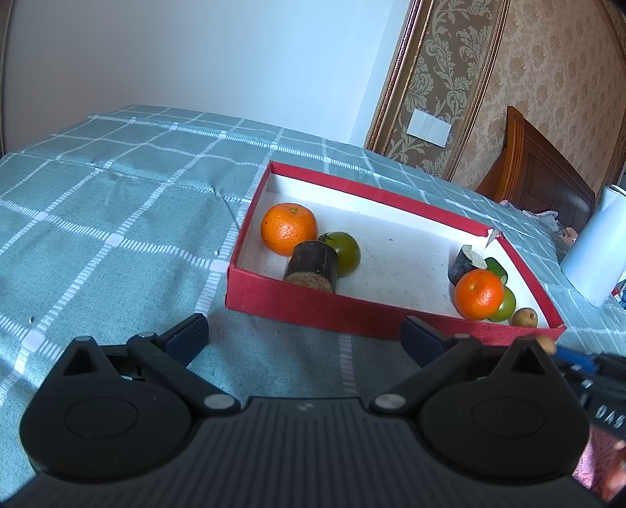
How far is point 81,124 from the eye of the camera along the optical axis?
0.378 metres

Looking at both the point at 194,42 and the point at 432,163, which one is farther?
the point at 432,163

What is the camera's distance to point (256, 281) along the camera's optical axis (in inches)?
6.03

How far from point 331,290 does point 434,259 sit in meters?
0.177

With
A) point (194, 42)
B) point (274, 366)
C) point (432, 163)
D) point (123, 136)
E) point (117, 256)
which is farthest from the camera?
point (432, 163)

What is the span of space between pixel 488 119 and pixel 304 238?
1.150m

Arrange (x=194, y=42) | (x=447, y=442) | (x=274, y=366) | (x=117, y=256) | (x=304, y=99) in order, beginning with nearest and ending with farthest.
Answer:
(x=447, y=442) → (x=274, y=366) → (x=117, y=256) → (x=194, y=42) → (x=304, y=99)

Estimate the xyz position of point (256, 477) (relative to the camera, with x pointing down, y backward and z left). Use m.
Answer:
(0.040, -0.038, 0.008)

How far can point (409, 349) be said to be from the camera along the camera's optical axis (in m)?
0.121

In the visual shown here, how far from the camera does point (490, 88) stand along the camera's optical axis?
843mm

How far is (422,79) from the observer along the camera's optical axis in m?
0.735

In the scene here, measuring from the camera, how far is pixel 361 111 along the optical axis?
0.835 m

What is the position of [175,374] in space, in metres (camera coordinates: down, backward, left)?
(0.035, -0.069, 0.036)

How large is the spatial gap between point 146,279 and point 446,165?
3.430 ft

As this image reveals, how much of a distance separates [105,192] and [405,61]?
2.686 ft

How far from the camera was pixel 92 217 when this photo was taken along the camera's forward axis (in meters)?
0.199

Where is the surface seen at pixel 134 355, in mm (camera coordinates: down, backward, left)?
(35, -78, 55)

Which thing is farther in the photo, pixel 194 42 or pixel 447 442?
pixel 194 42

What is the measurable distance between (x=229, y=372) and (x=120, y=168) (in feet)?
0.887

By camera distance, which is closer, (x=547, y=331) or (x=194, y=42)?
(x=547, y=331)

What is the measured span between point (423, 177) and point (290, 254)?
49.4cm

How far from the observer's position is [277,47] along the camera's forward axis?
68.1 centimetres

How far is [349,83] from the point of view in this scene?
2.586 feet
